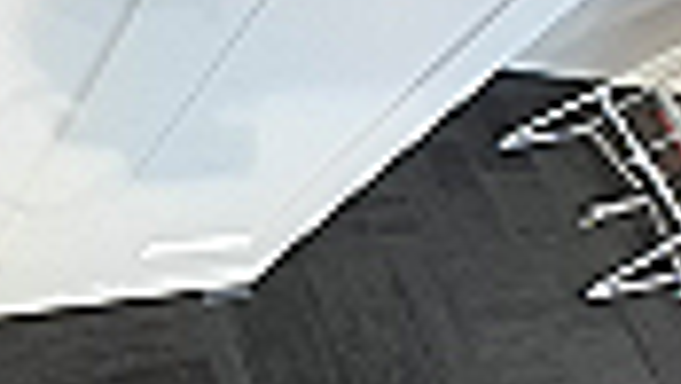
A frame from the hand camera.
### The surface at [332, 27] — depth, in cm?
About 68.2 centimeters from the camera.

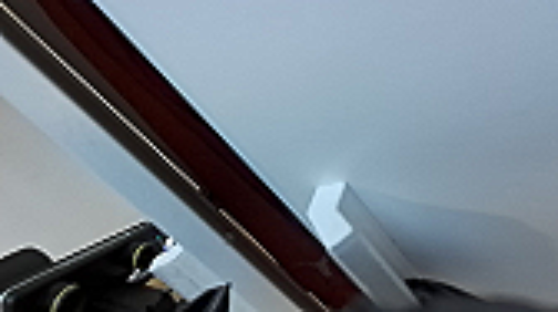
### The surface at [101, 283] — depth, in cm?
About 17.4 centimeters from the camera.

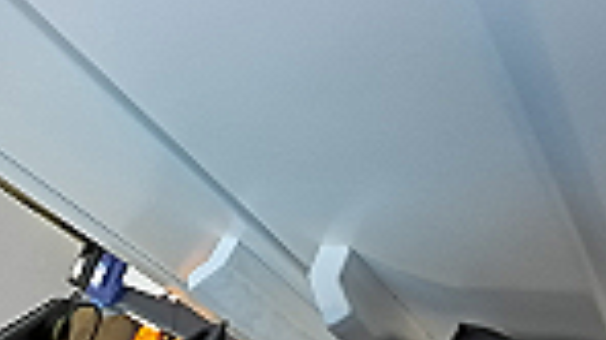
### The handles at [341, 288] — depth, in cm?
About 12.2 centimeters from the camera.

